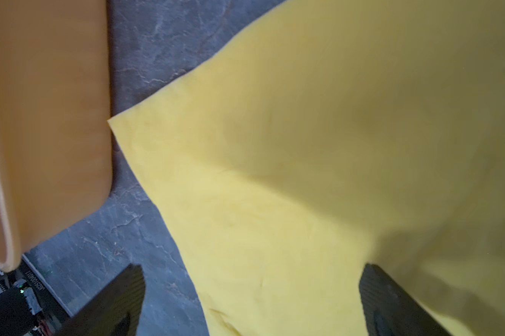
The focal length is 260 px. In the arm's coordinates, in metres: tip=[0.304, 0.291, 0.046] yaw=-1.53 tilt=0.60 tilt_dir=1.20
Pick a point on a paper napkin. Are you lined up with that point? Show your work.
Paper napkin: pixel (395, 111)
Going straight down, the gripper lands at: (282, 234)
Offset right in the picture ≈ 0.038 m
Offset up in the picture ≈ 0.057 m
Picture right, in the arm's axes = (cos(yaw), sin(yaw)) = (cos(-1.53), sin(-1.53)) = (0.041, -0.999)
Picture up, in the arm's axes = (-sin(yaw), cos(yaw)) = (0.999, 0.041)
Move = offset right · picture right + offset up · picture up = 0.038 · (0.041, -0.999) + 0.057 · (0.999, 0.041) = (0.059, -0.036) m
New position = tip + move = (0.304, 0.291) + (0.059, -0.036) = (0.363, 0.255) m
Distance to move = √(0.059² + (-0.036)²) = 0.069 m
Lined up (within 0.02 m)? 0.069 ≥ 0.02, so no
